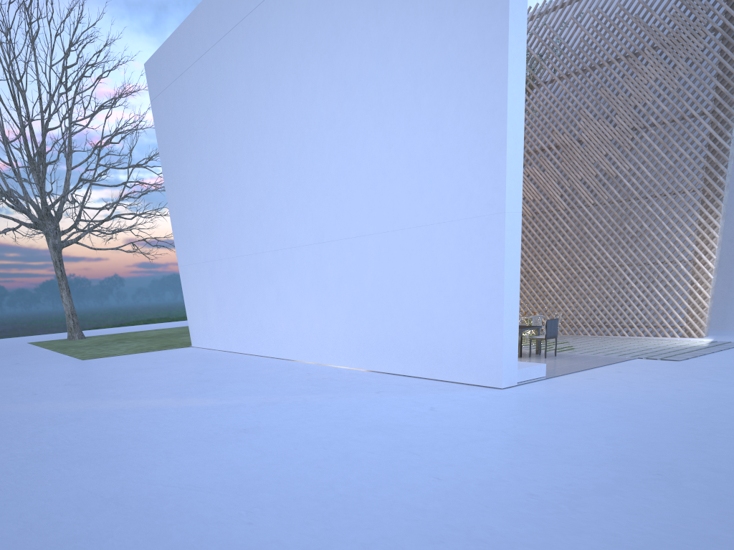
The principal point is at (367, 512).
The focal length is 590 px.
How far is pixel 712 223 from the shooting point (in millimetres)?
6996

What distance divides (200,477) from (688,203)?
7.03 meters

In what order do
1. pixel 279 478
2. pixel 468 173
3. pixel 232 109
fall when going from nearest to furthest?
pixel 279 478, pixel 468 173, pixel 232 109

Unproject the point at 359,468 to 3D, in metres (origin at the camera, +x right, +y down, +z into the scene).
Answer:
(-0.04, -0.25, 3.29)

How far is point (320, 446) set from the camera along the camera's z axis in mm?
3777

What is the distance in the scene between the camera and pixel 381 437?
387 cm

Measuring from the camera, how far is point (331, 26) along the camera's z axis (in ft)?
18.6

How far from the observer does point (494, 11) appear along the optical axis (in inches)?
167

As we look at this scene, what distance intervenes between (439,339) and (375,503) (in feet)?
10.9

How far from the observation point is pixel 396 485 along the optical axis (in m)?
2.97

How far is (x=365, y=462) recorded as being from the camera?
11.1ft

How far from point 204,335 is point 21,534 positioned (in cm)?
839

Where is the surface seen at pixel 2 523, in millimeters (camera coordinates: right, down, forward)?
(-1761, 54, 2849)

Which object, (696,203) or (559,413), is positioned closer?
(559,413)

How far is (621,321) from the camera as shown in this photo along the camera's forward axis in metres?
8.12

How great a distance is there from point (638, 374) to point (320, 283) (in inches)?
146

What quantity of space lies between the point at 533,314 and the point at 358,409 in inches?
215

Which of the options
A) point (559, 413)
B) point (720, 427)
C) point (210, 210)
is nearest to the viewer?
point (720, 427)

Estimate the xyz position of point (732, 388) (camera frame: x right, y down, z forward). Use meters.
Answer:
(2.83, -0.96, 4.57)

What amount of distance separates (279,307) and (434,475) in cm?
570

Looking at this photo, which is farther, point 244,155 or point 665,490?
point 244,155

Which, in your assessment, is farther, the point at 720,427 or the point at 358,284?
the point at 358,284

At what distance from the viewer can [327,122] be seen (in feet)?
20.0
